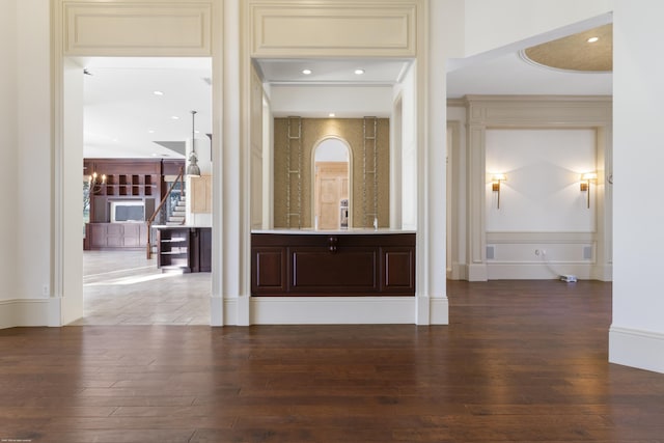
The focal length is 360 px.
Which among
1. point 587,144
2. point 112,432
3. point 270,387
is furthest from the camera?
point 587,144

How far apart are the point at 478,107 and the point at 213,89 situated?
5137 mm

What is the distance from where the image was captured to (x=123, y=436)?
1905 mm

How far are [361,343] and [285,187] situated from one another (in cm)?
367

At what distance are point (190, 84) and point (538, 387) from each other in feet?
22.2

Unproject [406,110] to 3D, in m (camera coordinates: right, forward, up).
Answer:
(0.93, 4.46, 1.39)

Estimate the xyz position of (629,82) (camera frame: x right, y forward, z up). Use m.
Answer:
(2.44, 2.92, 1.14)

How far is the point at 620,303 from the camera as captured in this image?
297 centimetres

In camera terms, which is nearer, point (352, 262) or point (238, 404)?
point (238, 404)

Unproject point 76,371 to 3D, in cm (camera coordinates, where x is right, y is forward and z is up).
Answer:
(-195, 271, -114)

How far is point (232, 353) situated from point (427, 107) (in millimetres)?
3232

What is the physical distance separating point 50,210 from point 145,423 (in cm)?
304

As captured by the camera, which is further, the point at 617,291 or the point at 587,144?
the point at 587,144

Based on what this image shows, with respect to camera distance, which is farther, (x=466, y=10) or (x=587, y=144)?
(x=587, y=144)

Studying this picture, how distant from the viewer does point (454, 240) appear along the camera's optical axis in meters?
7.09

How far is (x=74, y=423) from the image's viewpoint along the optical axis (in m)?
2.02

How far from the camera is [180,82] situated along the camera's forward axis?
251 inches

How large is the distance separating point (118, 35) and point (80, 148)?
1.39m

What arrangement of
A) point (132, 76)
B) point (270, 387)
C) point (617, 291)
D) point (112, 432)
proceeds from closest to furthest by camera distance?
point (112, 432) → point (270, 387) → point (617, 291) → point (132, 76)

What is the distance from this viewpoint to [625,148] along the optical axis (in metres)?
2.95

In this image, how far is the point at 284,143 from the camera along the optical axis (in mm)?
6371

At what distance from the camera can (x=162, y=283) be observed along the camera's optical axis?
21.9 feet

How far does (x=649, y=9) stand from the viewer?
2.81m
